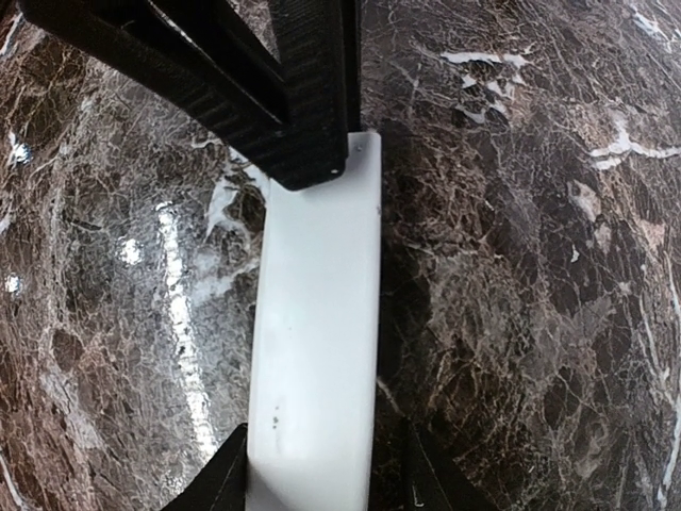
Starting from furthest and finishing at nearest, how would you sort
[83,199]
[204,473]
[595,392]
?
[83,199] > [595,392] > [204,473]

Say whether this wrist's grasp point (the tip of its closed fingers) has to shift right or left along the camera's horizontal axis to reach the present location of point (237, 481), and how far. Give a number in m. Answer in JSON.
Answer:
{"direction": "left", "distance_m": 0.021}

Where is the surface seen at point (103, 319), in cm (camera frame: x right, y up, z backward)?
(-8.1, -2.3, -11.2)

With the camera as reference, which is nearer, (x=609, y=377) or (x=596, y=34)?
(x=609, y=377)

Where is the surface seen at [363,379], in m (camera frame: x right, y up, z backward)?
(0.007, -0.026, -0.074)

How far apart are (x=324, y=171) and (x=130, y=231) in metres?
0.08

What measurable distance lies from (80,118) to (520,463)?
0.739ft

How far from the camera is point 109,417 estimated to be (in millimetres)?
103

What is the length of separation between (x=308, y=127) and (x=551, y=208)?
9.1 centimetres

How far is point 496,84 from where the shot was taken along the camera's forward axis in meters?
0.12

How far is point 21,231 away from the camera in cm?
12.5

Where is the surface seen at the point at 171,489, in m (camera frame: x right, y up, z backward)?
(-0.053, -0.077, -0.096)

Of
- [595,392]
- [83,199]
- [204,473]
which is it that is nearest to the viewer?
[204,473]

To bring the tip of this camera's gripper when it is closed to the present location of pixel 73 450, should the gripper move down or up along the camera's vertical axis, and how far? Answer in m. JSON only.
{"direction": "down", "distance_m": 0.021}

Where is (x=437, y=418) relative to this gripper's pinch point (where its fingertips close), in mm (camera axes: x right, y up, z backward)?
(31, 4, -4)

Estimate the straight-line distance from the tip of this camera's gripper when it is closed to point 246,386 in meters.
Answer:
0.03

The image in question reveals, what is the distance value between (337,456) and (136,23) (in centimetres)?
9.6

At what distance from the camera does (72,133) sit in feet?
0.44

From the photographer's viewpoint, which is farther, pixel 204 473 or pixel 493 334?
pixel 493 334

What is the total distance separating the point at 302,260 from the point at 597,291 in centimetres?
10.0

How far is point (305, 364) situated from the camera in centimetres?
7.6

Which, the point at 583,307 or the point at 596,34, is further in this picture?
the point at 596,34

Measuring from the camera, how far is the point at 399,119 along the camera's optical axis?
0.399 feet

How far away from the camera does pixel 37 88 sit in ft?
0.48

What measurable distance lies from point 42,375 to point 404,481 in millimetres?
139

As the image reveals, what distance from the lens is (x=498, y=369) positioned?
0.325ft

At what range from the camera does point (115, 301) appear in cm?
11.3
